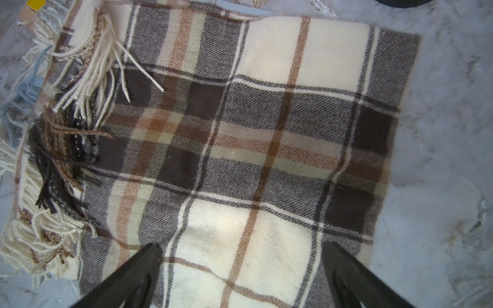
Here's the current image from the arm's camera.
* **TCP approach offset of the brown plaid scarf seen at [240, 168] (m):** 0.10
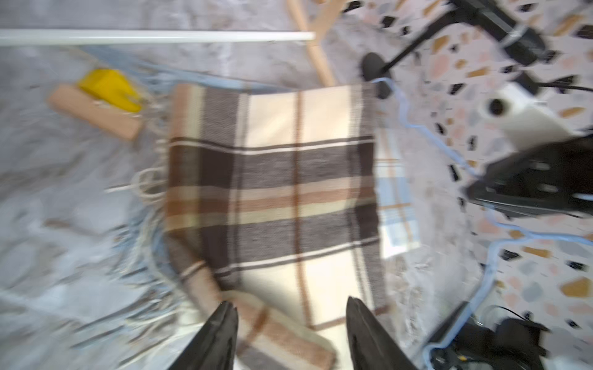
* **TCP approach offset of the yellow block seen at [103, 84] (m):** 0.18
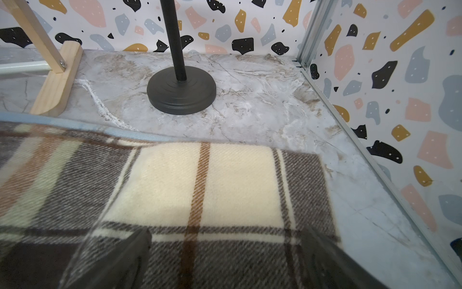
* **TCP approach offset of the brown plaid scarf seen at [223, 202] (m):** 0.03
